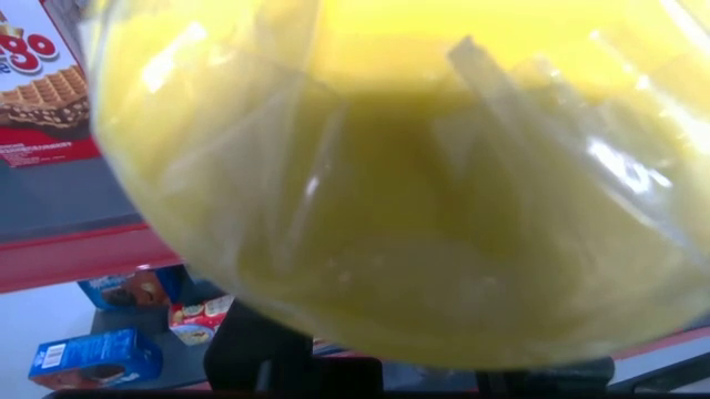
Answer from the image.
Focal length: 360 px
The scene depth at the blue box near <95, 360> is 49.2 centimetres.
The Euclidean distance from the surface at <99, 371> to the blue box near <95, 360> measures 2.8 centimetres.
The additional distance from the camera to the surface at <174, 351>, beyond the surface at <107, 242>, is 32.3 centimetres.
The z-distance from the camera to the surface at <99, 371> is 50.7 centimetres.
Taking depth into account, the surface at <199, 350> and the surface at <174, 351> are 3.9 centimetres apart.
Of the surface at <85, 293> and the surface at <19, 221>, nearest the camera position is the surface at <19, 221>.
